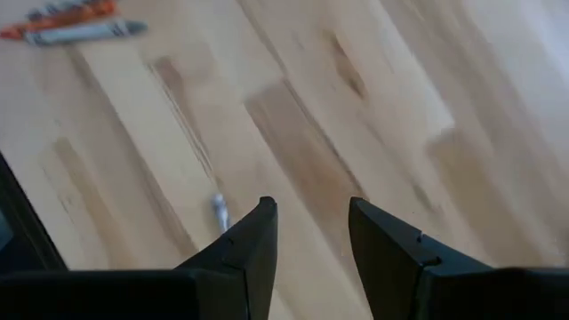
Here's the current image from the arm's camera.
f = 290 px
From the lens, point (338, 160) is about 22.0 centimetres away.
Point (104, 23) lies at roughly 22.4 centimetres from the camera.
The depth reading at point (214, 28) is 22.4 centimetres.
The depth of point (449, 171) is 21.8 centimetres.
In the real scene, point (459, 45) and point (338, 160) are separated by 12.8 centimetres, point to point.
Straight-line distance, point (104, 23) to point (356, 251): 25.2 centimetres.
